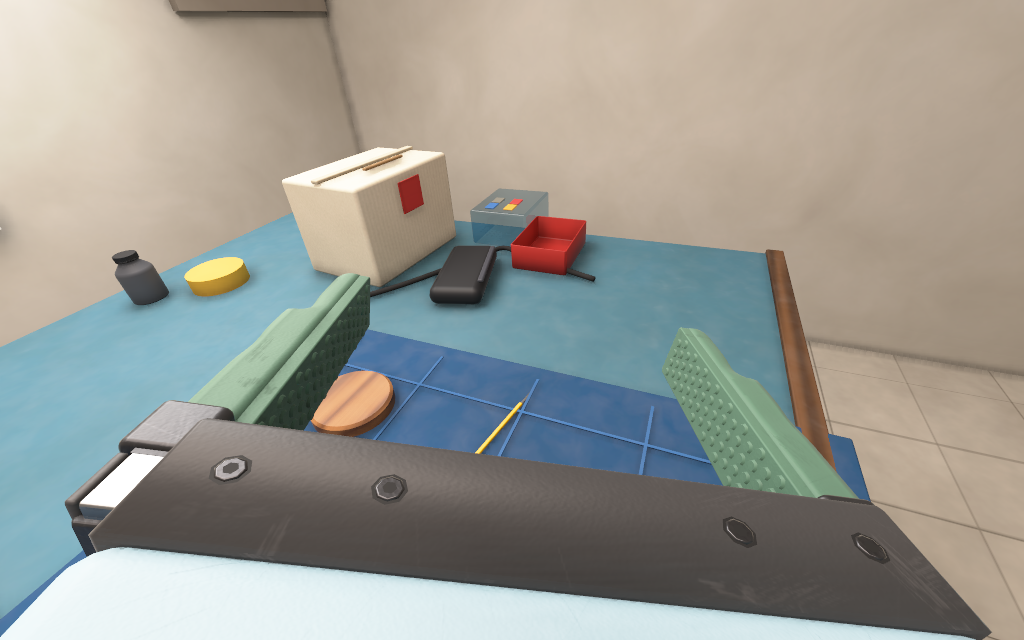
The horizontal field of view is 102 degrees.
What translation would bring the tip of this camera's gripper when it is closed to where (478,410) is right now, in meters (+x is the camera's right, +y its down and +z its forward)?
(-0.053, 0.128, 0.447)

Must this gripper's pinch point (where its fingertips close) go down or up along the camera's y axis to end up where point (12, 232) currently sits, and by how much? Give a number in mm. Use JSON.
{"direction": "up", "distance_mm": 232}

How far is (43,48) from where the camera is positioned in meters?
1.089

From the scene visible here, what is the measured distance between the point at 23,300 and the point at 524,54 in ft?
5.794

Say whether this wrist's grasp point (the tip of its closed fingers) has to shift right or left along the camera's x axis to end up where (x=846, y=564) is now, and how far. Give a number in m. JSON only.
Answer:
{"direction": "right", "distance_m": 0.043}

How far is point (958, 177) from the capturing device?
4.421ft

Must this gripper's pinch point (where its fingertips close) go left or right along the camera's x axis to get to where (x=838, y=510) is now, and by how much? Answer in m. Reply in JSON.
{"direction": "right", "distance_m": 0.049}

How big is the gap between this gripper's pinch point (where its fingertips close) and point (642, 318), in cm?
66.6

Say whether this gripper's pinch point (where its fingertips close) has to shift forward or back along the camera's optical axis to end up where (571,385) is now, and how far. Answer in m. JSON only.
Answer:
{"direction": "forward", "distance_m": 0.478}

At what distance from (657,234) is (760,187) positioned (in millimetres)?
411

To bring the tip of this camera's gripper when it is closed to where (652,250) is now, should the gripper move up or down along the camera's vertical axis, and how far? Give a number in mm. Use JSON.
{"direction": "up", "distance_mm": 169}

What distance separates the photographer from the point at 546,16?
1.534 m

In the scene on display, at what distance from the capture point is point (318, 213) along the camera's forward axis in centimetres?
88.3

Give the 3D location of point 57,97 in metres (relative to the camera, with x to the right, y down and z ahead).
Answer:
(-1.230, -0.602, 1.128)

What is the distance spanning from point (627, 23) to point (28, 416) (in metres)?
1.842

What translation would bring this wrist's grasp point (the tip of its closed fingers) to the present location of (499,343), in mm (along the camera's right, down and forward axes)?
(-27, 39, 585)

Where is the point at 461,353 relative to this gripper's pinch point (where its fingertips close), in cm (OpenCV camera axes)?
(-9.0, 5.5, 55.6)

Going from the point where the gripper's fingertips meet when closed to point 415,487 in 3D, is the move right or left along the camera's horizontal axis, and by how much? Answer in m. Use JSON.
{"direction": "left", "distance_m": 0.018}

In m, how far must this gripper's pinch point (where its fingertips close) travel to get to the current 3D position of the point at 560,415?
0.455

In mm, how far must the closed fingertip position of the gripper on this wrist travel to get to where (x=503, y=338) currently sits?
597
